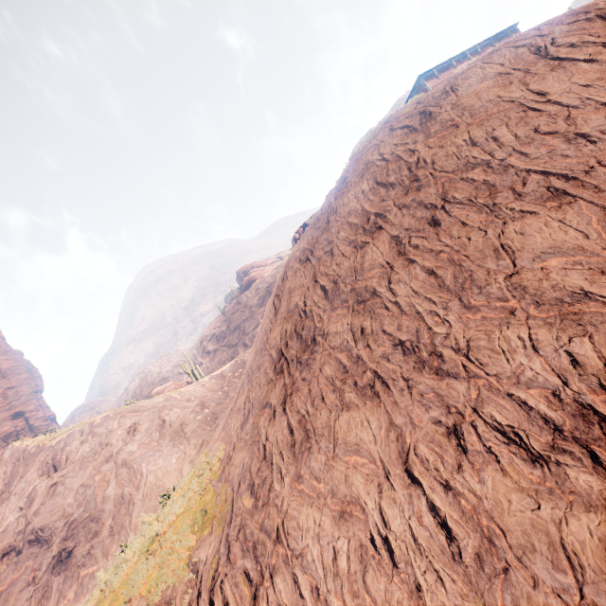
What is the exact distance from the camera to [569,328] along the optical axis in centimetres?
392

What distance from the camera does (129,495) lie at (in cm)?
1870

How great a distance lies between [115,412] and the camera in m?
26.2

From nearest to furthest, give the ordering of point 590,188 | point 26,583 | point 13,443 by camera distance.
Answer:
point 590,188 < point 26,583 < point 13,443

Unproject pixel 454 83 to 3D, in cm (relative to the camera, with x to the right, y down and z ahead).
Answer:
(358, -516, 713)

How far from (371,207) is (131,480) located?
73.2 ft

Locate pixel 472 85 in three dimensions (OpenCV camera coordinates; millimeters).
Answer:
(3714, -4749, 6621)

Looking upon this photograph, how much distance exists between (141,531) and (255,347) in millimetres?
7076

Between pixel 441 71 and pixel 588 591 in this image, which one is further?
pixel 441 71

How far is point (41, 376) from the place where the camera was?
54.8m

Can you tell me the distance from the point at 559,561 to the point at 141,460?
79.0 feet

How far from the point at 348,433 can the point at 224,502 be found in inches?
153

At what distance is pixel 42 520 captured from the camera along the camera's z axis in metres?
18.2

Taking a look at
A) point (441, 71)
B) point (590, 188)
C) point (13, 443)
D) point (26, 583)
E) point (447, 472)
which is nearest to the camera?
point (447, 472)

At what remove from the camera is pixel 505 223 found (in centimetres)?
511

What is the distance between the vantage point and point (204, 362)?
56656mm

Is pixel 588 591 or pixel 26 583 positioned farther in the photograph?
pixel 26 583

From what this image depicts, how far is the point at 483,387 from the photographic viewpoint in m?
4.27

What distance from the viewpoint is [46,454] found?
72.1 feet

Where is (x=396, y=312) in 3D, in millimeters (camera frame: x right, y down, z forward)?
(1849, 197, 6008)

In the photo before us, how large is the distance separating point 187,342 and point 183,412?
56488 mm

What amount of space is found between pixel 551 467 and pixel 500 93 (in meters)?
6.73

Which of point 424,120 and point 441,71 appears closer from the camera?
point 424,120
